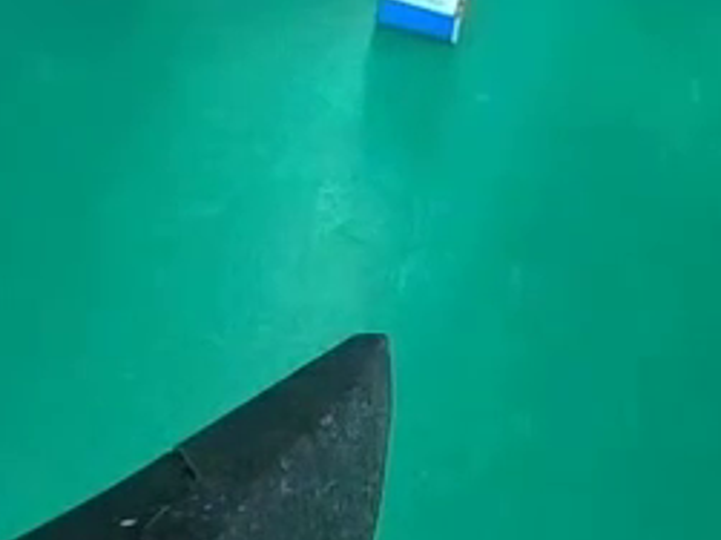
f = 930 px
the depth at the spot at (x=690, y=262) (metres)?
Close to 0.426 m.
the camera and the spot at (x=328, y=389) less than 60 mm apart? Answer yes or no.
No.
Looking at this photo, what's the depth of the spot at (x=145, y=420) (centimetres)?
Depth: 35.2 cm.
